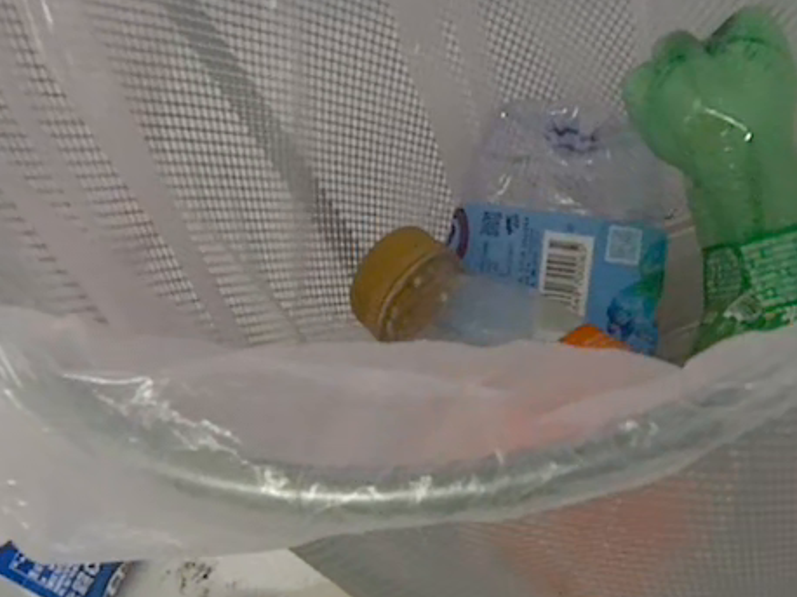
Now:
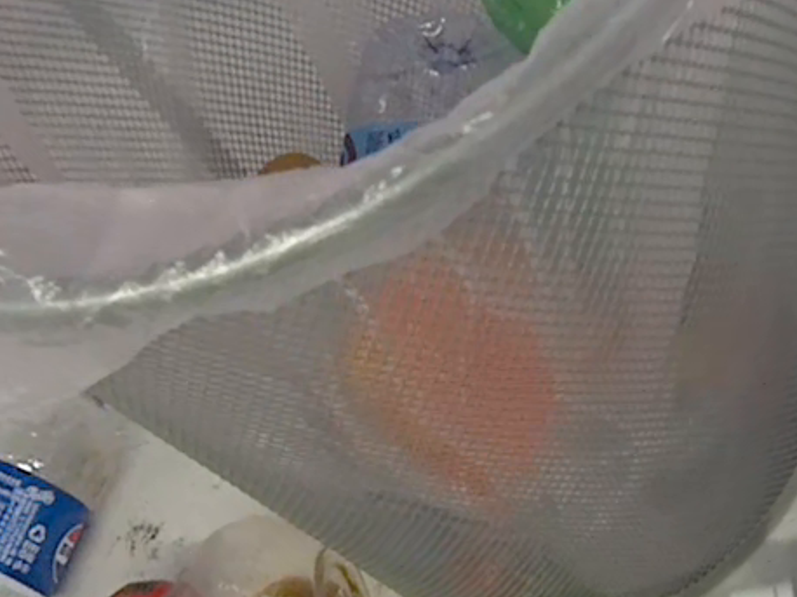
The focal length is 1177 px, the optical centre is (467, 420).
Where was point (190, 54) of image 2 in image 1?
[318, 116]
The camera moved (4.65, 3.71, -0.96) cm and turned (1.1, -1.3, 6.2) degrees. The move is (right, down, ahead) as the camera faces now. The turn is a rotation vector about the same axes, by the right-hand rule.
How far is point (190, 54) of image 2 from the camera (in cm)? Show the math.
Same point in image 1: (318, 116)
Lens distortion: small, but non-square pixels can throw off triangulation
Estimated depth ≈ 41.8 cm
